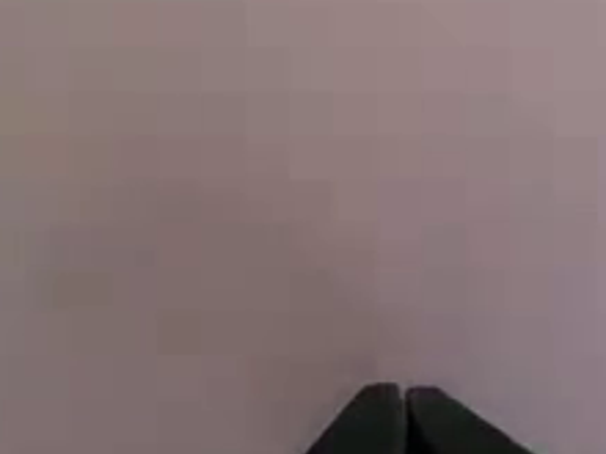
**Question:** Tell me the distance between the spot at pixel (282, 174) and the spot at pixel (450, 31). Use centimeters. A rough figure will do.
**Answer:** The distance is about 3 centimeters.

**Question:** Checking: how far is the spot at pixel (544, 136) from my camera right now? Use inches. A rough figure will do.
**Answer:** 4 inches from the camera.

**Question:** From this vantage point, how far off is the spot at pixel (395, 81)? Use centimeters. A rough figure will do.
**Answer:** 11 centimeters, roughly.

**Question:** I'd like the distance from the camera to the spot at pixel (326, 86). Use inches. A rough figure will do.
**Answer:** The camera is 4 inches from the spot at pixel (326, 86).

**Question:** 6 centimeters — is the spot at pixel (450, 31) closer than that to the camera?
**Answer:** No

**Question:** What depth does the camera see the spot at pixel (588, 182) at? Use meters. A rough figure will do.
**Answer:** It's 0.11 meters away.

